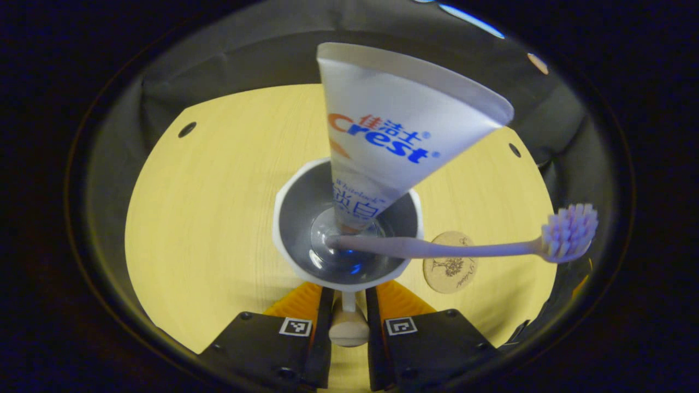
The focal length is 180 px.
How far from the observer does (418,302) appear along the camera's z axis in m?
0.085

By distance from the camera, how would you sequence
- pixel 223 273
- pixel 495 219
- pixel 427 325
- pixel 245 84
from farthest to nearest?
pixel 245 84 > pixel 495 219 > pixel 223 273 > pixel 427 325

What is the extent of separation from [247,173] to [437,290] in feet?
1.048

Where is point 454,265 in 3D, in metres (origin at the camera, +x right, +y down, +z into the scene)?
(0.147, 0.100, 0.194)

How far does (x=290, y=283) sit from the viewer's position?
17.3 centimetres

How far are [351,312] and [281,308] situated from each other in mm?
42

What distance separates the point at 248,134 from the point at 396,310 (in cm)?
33.2

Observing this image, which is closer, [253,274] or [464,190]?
[253,274]

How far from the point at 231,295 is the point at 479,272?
35.1 cm

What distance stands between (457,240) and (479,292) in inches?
4.52

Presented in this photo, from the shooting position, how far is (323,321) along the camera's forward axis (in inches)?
2.78

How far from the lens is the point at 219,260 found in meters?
0.169

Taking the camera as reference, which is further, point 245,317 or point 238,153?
point 238,153

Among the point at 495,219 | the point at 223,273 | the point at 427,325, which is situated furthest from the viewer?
the point at 495,219

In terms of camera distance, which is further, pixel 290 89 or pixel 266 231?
pixel 290 89

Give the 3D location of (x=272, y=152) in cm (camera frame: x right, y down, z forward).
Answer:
(-11.4, -8.5, 23.5)

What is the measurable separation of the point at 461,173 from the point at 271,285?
34.7 centimetres

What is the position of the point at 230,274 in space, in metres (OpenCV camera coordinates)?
(-0.147, 0.104, 0.165)

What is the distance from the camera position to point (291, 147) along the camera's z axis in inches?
9.46

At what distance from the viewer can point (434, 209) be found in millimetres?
225

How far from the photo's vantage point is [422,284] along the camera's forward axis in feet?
0.609

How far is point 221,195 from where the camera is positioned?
0.663 feet

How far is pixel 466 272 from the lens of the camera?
19.0 centimetres
